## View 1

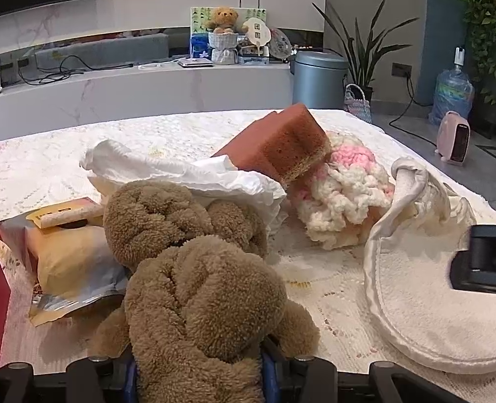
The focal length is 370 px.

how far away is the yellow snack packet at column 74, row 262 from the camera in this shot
0.5 ft
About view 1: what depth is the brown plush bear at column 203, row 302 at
0.3 ft
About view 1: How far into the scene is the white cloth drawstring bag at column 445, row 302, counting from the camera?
0.6 ft
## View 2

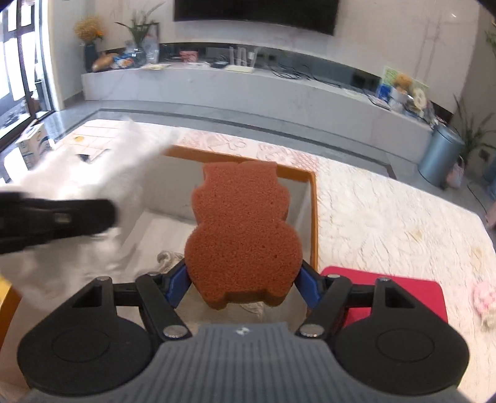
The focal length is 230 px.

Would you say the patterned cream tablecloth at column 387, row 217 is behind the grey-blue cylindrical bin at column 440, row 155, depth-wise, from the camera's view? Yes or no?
No
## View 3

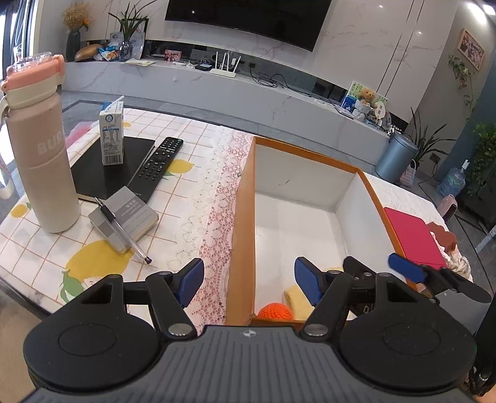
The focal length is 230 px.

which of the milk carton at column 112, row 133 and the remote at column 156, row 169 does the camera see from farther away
The remote
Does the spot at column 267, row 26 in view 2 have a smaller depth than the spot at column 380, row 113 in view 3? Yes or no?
Yes
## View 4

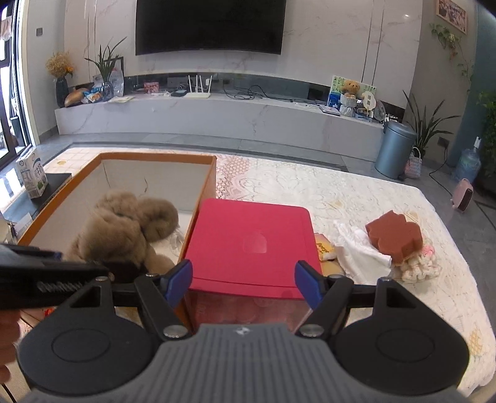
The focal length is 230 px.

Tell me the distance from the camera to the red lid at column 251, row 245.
0.6 ft
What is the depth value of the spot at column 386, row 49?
4.0 ft
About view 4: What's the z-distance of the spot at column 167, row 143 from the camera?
4.9 ft
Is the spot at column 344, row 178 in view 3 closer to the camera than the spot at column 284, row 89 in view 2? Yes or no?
Yes
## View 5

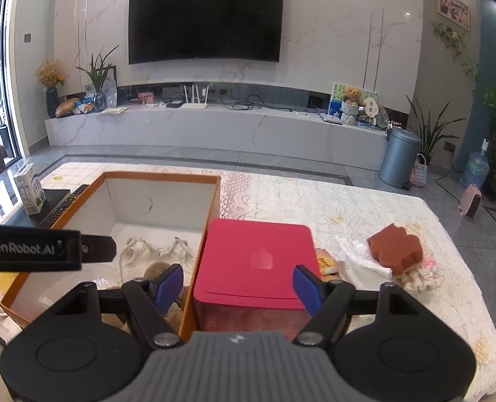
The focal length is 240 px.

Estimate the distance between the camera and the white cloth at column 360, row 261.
1.0 ft
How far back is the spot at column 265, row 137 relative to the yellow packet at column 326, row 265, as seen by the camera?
4.3 ft
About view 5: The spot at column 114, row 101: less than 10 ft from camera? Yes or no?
Yes
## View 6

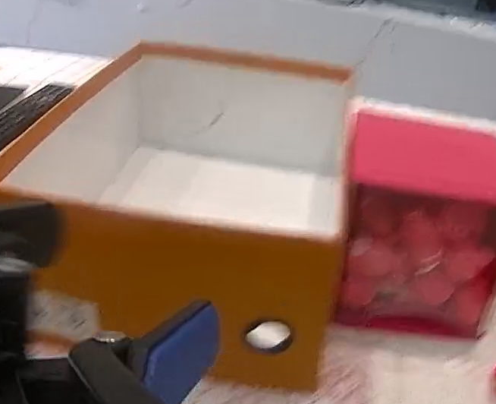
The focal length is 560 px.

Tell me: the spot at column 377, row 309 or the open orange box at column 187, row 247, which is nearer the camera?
The open orange box at column 187, row 247
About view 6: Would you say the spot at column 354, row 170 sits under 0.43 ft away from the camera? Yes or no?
No
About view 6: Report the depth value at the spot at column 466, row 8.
5.9 ft
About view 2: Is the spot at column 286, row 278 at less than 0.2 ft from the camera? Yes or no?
No
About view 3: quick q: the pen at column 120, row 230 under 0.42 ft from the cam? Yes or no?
No
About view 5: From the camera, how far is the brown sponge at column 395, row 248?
1.0 ft
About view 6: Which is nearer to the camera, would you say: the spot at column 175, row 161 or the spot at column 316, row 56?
The spot at column 175, row 161
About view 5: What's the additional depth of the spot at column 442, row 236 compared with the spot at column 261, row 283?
0.8 ft
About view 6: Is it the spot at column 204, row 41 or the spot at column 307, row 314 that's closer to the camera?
The spot at column 307, row 314
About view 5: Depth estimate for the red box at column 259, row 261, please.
0.7 ft
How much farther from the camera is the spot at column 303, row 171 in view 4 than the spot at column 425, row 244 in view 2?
0.8 ft
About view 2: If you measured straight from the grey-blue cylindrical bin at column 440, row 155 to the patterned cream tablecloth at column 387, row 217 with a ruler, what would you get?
4.2 ft
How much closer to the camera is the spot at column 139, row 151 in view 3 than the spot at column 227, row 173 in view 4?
0.3 ft
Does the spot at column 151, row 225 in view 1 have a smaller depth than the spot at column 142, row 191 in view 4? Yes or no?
Yes
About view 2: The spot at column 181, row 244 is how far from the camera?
0.9 ft
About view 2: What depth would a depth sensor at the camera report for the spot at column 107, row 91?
5.2 ft
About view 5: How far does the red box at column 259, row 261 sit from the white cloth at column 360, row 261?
0.6 ft
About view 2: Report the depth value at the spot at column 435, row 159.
3.6 ft
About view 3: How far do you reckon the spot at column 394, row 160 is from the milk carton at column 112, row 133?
5.9 ft
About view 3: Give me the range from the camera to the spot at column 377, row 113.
5.2 ft
